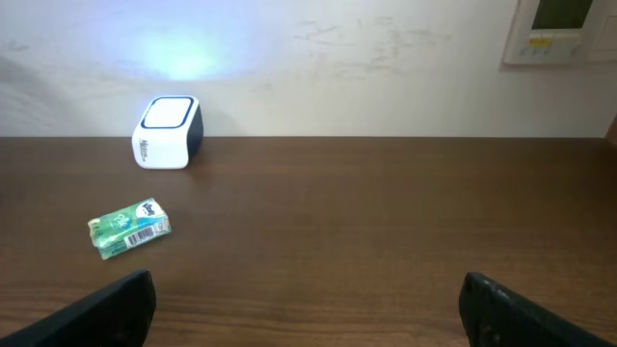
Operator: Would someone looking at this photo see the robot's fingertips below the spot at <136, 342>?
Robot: no
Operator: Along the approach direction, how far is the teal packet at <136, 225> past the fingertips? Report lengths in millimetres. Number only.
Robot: 218
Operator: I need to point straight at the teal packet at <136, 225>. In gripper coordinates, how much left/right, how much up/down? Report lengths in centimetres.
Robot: left: 19.0 / down: 12.6
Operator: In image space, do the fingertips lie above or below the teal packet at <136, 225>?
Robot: below
